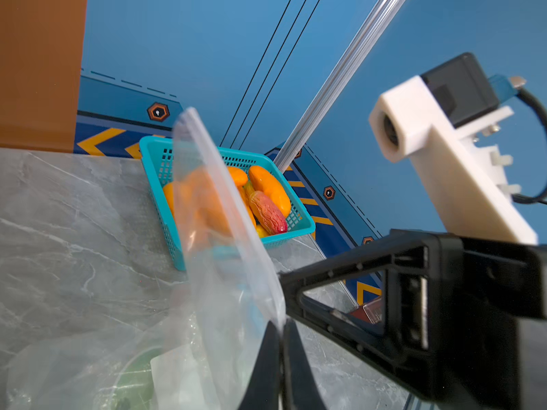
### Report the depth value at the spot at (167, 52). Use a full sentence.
The spot at (167, 52) sits 44.0 cm from the camera.

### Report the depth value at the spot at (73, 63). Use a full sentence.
The spot at (73, 63) sits 38.5 cm from the camera.

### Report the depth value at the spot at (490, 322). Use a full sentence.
The spot at (490, 322) sits 7.9 cm from the camera.

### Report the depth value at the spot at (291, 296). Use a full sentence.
The spot at (291, 296) sits 12.6 cm from the camera.

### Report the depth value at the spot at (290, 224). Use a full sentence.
The spot at (290, 224) sits 61.3 cm from the camera.

